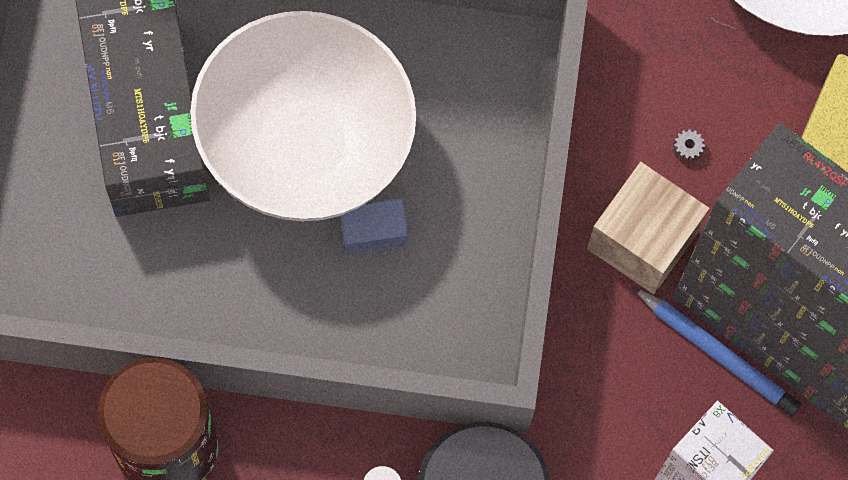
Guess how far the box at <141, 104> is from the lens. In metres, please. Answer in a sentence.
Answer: The z-distance from the camera to the box at <141, 104> is 1.62 metres.
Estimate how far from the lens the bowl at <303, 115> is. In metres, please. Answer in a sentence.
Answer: The depth of the bowl at <303, 115> is 1.67 metres.
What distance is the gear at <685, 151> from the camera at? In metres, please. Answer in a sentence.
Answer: The camera's distance to the gear at <685, 151> comes out to 1.68 metres.
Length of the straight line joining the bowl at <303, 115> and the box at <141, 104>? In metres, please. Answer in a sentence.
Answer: The vector from the bowl at <303, 115> to the box at <141, 104> has a length of 0.11 metres.
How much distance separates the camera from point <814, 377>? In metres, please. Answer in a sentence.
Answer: By my estimate, point <814, 377> is 1.60 metres from the camera.
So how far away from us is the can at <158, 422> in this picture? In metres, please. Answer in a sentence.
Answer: The z-distance from the camera to the can at <158, 422> is 1.51 metres.
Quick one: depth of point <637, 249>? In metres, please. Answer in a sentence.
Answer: The camera is separated from point <637, 249> by 1.62 metres.
